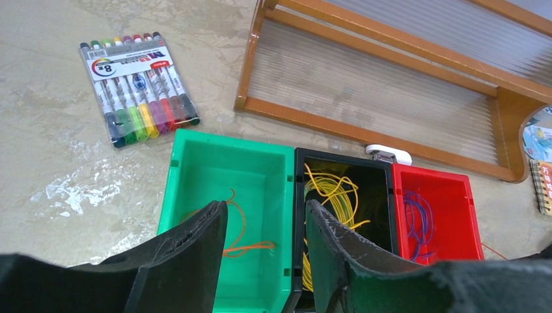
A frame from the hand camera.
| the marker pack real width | 9.8 cm |
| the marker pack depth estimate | 33.2 cm |
